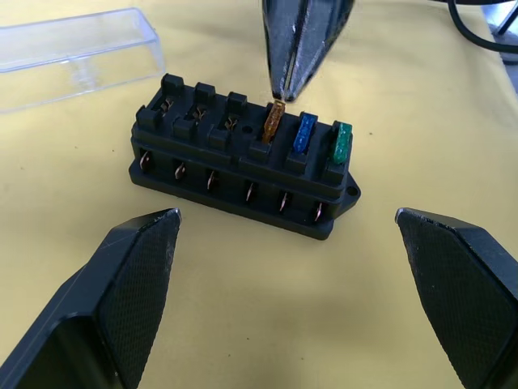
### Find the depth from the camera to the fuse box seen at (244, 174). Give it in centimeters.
13.2 centimeters.

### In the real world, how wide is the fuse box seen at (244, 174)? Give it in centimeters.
It's about 5.0 centimeters across.

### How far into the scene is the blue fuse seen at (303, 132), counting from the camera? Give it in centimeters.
The blue fuse seen at (303, 132) sits about 13.2 centimeters away.

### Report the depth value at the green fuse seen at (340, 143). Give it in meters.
It's 0.130 meters away.

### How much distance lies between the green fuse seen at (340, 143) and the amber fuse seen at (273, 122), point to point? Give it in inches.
Around 1.1 inches, point to point.

